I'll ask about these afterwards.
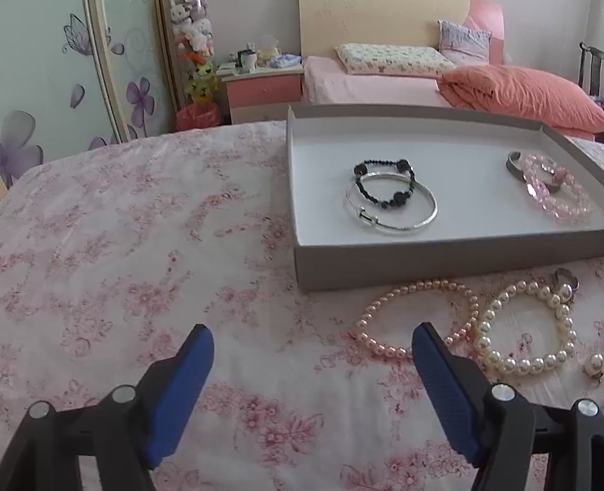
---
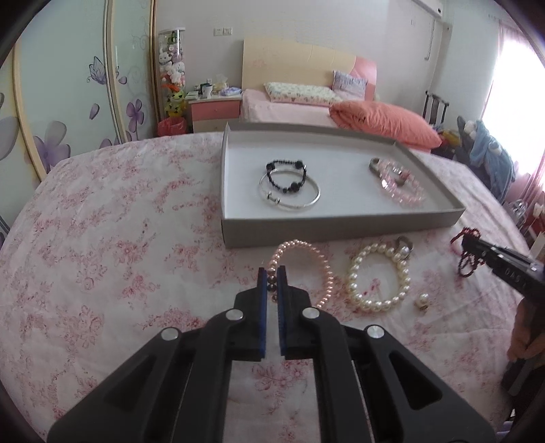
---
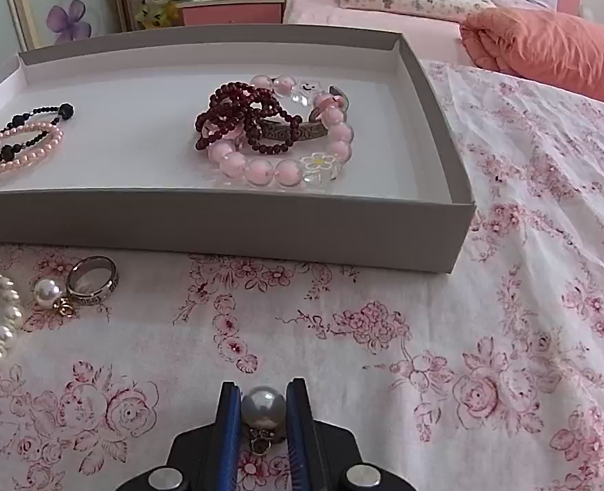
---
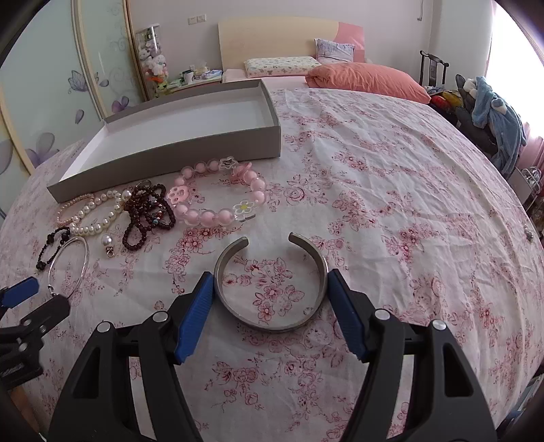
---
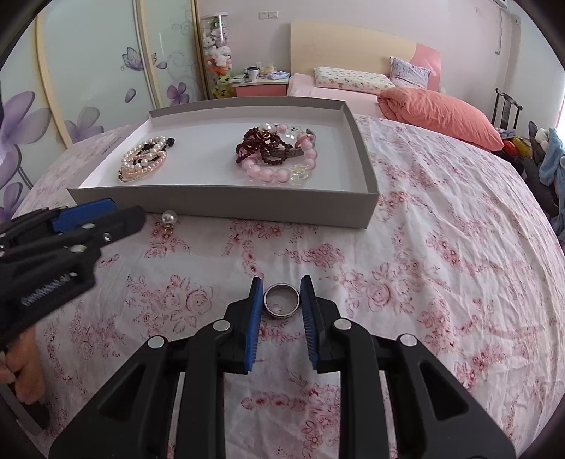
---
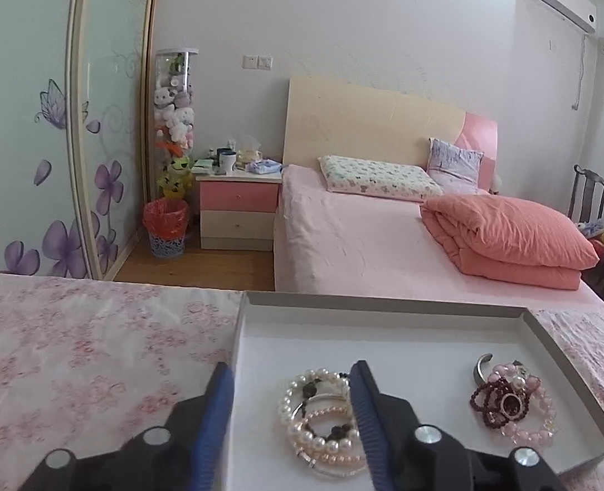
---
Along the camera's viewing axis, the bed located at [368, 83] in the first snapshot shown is 142.5 centimetres out.
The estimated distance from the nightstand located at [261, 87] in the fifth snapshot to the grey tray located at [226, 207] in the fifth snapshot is 182.9 centimetres.
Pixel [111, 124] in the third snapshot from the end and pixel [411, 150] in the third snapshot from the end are 51.8 centimetres apart.
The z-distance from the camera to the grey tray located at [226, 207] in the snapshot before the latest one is 15.3 centimetres.
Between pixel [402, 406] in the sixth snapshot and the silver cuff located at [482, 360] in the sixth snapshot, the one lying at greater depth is the silver cuff located at [482, 360] in the sixth snapshot.
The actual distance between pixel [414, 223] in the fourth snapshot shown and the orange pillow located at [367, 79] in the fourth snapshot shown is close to 111.1 centimetres.
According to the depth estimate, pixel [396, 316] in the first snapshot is 16.6 centimetres from the camera.
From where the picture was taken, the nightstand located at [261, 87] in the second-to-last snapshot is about 154.6 centimetres away.
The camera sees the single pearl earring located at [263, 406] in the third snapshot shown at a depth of 11.4 centimetres.
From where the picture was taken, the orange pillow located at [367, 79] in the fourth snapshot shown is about 85.2 centimetres away.
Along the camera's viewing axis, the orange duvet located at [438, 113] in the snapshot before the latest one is 73.2 centimetres out.
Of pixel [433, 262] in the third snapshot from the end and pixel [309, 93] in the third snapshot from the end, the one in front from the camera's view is pixel [433, 262] in the third snapshot from the end.
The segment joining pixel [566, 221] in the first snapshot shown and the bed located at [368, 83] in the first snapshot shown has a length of 144.1 centimetres.
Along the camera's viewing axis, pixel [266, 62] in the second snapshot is 157.0 centimetres out.
